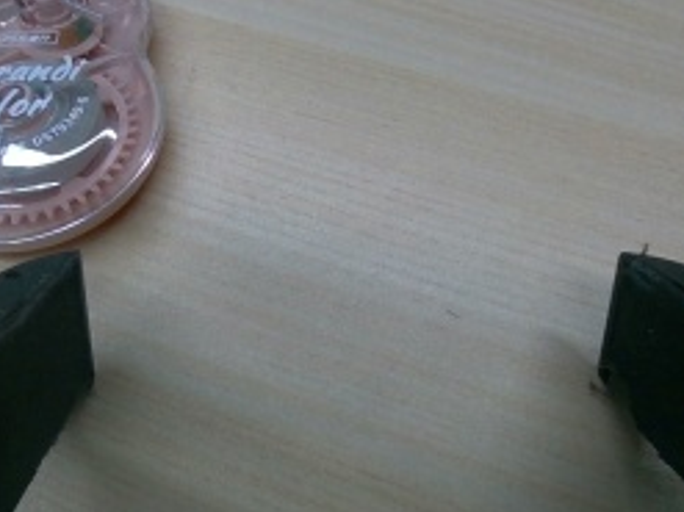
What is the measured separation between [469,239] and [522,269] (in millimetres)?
11

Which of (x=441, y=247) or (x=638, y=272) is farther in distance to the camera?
(x=441, y=247)

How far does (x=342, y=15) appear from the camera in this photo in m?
0.143

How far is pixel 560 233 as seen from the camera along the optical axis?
0.121 m

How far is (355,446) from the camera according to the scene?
0.327ft

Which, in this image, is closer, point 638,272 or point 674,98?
point 638,272

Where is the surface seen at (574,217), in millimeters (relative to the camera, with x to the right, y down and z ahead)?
(46, -8, 123)

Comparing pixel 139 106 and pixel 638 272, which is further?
pixel 139 106

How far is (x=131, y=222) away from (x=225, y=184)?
20mm

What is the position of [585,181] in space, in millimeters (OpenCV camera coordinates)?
(49, -15, 127)

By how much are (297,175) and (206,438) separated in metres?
0.054

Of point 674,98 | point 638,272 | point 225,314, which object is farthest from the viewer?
point 674,98

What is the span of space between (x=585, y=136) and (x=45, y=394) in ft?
0.377

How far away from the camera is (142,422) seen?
3.87 inches

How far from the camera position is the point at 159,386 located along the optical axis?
0.101 metres

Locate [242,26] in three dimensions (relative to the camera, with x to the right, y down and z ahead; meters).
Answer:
(-0.024, -0.054, 0.139)

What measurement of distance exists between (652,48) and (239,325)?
11.5 cm

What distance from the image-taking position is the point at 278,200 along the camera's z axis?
4.68 inches

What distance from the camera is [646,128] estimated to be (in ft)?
0.440

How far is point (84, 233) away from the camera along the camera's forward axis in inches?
4.42

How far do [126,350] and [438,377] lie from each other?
2.15 inches

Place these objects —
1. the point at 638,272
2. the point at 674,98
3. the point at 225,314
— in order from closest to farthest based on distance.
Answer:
the point at 638,272, the point at 225,314, the point at 674,98

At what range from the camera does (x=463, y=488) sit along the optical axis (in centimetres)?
9.8
